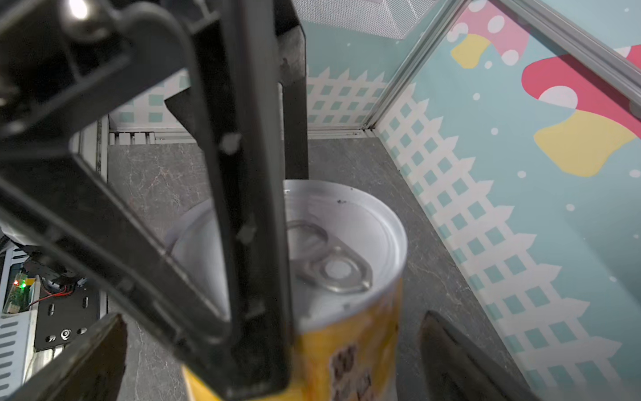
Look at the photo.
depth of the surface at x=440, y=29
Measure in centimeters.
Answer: 73.2 cm
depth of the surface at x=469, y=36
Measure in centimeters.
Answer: 70.6 cm
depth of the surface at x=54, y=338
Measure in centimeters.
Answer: 36.3 cm
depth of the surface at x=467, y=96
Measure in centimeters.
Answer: 73.2 cm
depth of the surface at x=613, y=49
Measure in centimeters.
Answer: 54.0 cm
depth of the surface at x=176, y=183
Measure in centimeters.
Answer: 54.7 cm
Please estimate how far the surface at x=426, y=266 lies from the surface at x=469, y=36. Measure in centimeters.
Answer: 49.4 cm
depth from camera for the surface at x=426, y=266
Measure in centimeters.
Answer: 72.4 cm
